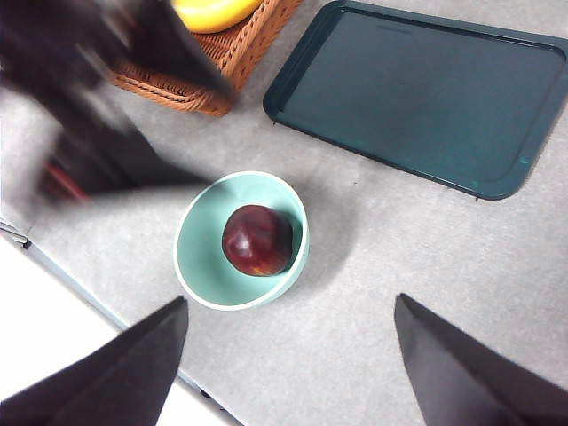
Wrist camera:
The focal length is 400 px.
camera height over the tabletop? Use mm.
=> The lens's height over the tabletop is 334 mm.
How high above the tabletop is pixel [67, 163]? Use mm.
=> Relative to the tabletop, the height of pixel [67, 163] is 193 mm.
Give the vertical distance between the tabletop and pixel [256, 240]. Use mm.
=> Measured up from the tabletop, pixel [256, 240] is at 63 mm.
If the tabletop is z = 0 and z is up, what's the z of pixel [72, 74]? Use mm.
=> Measured up from the tabletop, pixel [72, 74] is at 221 mm.
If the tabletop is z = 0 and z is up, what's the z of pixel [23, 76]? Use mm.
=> Measured up from the tabletop, pixel [23, 76] is at 231 mm.
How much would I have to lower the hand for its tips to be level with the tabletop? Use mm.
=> To bring its tips level with the tabletop, the hand must descend 216 mm.
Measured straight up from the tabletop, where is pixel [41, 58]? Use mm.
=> Measured up from the tabletop, pixel [41, 58] is at 233 mm.
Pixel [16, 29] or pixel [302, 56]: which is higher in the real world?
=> The one that's higher is pixel [16, 29].
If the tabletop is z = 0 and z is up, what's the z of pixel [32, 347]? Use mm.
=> Pixel [32, 347] is 0 mm above the tabletop.
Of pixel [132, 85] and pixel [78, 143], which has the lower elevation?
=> Of pixel [132, 85] and pixel [78, 143], pixel [132, 85] is lower.
